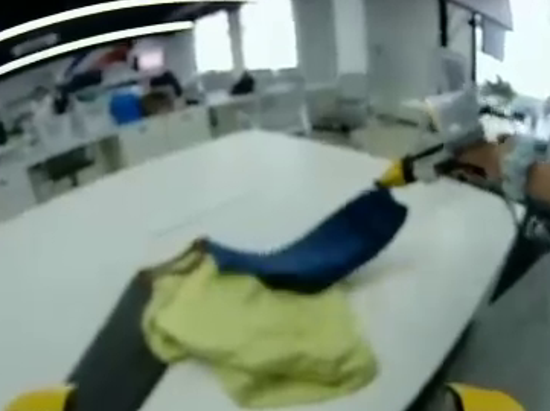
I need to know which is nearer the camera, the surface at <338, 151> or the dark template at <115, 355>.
dark template at <115, 355>
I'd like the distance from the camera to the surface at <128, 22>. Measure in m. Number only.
4.56
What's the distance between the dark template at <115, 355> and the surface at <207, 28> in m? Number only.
5.98
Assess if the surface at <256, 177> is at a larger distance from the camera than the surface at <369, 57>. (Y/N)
N.
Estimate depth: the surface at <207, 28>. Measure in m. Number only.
5.16
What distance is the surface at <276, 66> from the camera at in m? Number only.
4.92
